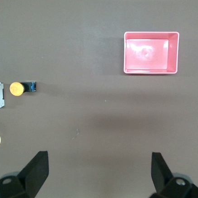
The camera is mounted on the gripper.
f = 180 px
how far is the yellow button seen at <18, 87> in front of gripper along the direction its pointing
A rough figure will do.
about 327 millimeters
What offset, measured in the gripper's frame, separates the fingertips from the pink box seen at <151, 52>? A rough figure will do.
right 129 millimeters, up 139 millimeters and forward 386 millimeters
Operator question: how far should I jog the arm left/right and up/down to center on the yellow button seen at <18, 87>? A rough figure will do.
left 248 millimeters and up 36 millimeters
